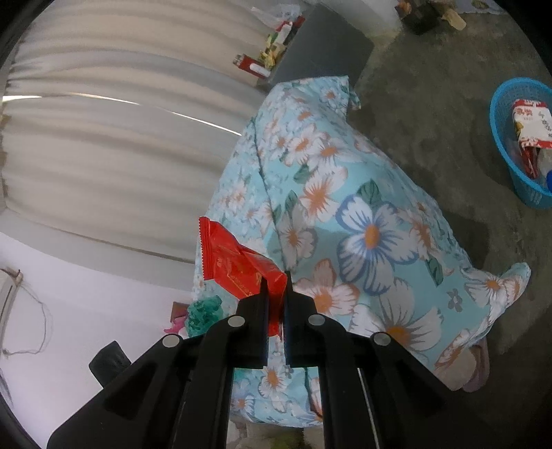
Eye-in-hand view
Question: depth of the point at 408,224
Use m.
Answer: Its depth is about 0.131 m.

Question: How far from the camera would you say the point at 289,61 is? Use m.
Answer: 0.734 m, roughly.

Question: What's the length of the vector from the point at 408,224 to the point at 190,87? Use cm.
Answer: They're about 119.8 cm apart.

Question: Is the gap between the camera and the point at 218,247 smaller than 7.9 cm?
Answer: no

